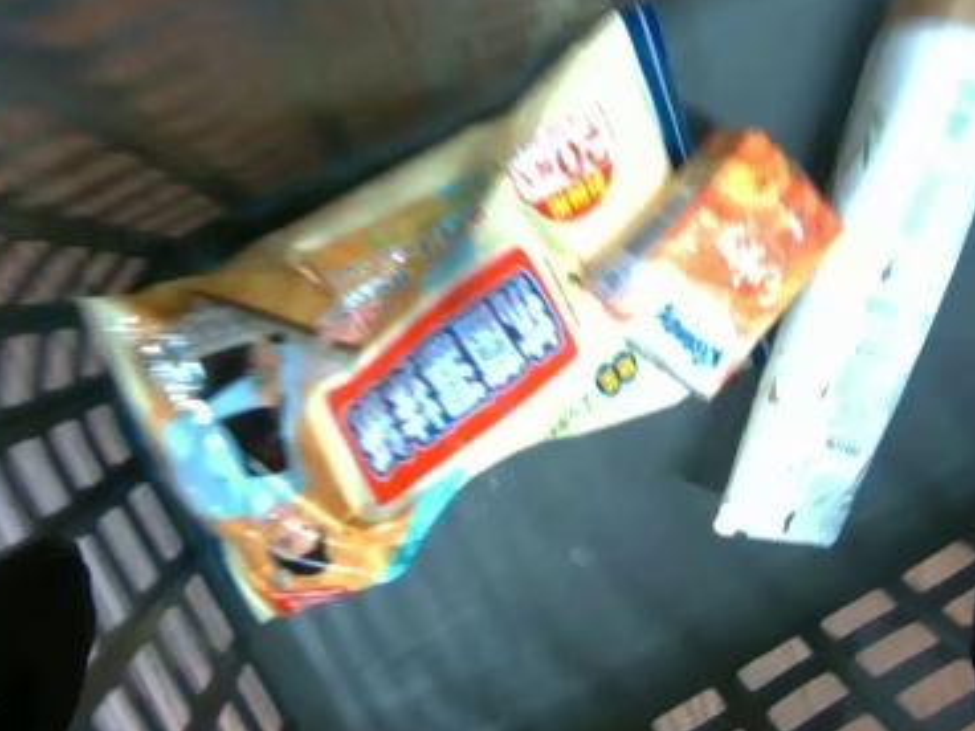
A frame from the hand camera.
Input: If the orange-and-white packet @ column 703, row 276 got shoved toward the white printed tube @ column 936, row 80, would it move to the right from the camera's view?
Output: Yes
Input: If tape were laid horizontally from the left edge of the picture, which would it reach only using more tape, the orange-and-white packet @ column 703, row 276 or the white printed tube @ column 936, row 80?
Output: The white printed tube
